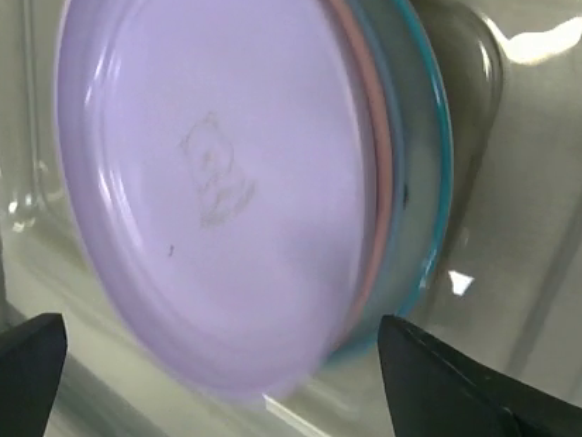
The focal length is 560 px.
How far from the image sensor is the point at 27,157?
0.400 metres

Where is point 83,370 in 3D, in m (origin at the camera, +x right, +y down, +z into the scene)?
(-0.171, 0.125, 0.436)

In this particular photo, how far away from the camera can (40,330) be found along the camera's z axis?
126 mm

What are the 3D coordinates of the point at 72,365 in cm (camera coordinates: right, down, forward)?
(-18.5, 12.5, 44.8)

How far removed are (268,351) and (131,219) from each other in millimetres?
109

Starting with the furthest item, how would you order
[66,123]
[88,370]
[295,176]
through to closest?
1. [88,370]
2. [66,123]
3. [295,176]

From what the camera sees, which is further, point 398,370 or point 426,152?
point 426,152

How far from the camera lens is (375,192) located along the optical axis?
0.562 ft

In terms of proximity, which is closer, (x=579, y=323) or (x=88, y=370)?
(x=579, y=323)

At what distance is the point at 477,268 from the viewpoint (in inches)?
8.74

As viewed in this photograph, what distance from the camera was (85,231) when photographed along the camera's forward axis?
0.295m

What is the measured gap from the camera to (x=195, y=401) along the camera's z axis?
1.168ft

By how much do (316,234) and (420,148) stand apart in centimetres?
4.6

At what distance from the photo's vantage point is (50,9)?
0.339m

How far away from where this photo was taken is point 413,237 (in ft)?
0.637

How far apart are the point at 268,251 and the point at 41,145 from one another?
0.244 metres

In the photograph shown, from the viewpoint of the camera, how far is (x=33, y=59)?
364 mm

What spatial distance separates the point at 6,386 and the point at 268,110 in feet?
0.435

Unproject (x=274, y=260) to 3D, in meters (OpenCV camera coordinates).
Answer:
(-0.007, 0.017, 0.222)

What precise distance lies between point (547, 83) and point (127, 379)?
1.101 feet

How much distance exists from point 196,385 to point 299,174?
11.1 cm

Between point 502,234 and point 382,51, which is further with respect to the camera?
point 502,234

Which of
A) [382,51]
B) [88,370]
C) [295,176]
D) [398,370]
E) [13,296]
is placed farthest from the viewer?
[13,296]
